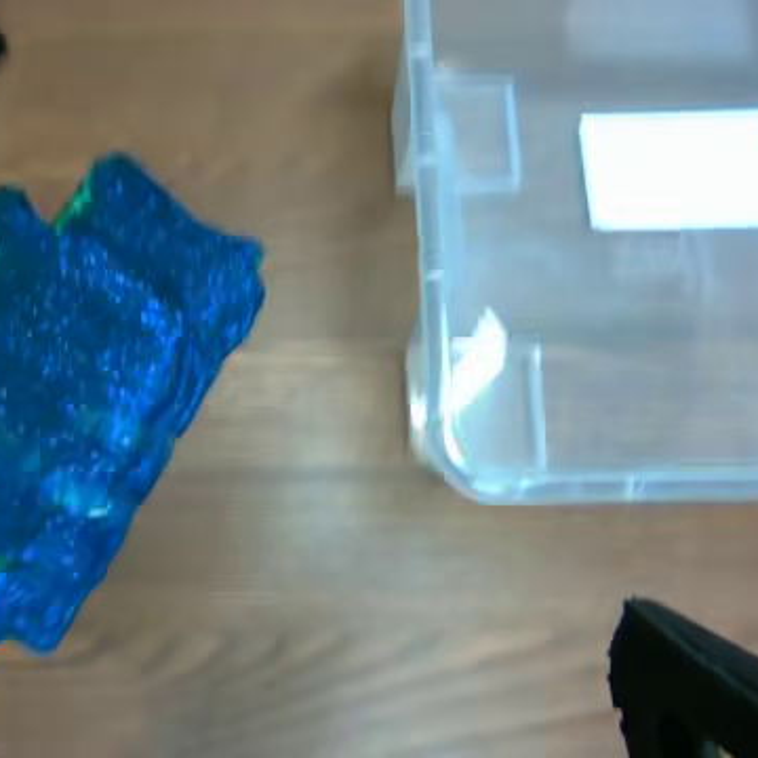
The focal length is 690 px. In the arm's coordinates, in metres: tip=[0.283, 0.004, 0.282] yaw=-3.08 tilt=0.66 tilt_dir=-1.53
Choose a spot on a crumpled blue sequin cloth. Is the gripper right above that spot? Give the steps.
Crumpled blue sequin cloth: pixel (47, 451)
Going straight down, the gripper lands at: (268, 548)
Gap right in the image ≈ -0.107 m
Gap up in the image ≈ 0.046 m
Image right, in the arm's axes = (cos(yaw), sin(yaw)) = (cos(-3.08), sin(-3.08)) = (-0.998, -0.062)
Image up, in the arm's axes = (-sin(yaw), cos(yaw)) = (0.062, -0.998)
Move = gap right * image right + gap up * image up = -0.107 * (-0.998, -0.062) + 0.046 * (0.062, -0.998) = (0.110, -0.039) m
Goal = tip + move = (0.283, 0.004) + (0.110, -0.039) = (0.393, -0.035) m
Length of the move = sqrt(0.110^2 + (-0.039)^2) = 0.117 m
Lined up (within 0.02 m)? 0.117 >= 0.02, so no
